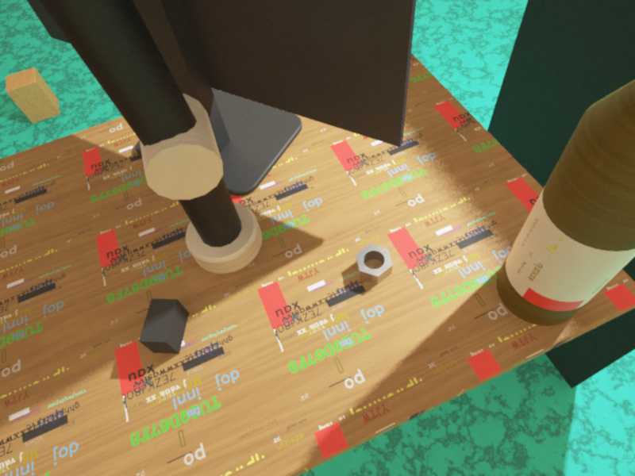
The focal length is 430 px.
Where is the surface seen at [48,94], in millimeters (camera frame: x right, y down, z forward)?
(-1362, -726, 2194)

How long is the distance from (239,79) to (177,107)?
0.19m

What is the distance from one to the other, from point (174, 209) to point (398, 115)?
1.088ft

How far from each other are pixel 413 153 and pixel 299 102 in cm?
19.4

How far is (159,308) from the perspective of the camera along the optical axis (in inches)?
18.71

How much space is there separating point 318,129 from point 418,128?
0.489ft

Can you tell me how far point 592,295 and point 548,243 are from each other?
9.2 centimetres

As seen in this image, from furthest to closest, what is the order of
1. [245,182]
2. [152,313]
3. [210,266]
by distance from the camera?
[245,182] > [210,266] > [152,313]

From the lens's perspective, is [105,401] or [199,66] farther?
[199,66]

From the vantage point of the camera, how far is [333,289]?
510mm

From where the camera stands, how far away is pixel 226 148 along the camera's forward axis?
0.64 m

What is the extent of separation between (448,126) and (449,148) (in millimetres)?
45

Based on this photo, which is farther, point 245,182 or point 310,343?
point 245,182

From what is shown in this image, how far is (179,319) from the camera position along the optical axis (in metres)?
0.49

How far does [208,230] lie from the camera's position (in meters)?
0.49

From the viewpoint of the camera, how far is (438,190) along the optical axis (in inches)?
22.63

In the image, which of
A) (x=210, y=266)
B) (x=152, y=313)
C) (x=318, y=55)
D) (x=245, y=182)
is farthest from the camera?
(x=245, y=182)

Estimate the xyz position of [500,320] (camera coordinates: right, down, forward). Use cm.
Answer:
(19.9, 9.0, 47.1)

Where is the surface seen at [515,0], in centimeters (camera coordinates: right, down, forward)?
(110.7, -132.9, 241.9)

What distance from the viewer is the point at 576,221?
329 mm

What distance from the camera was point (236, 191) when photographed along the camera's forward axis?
59.4 cm

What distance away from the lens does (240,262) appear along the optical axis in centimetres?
52.4

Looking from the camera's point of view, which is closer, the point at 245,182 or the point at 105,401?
the point at 105,401
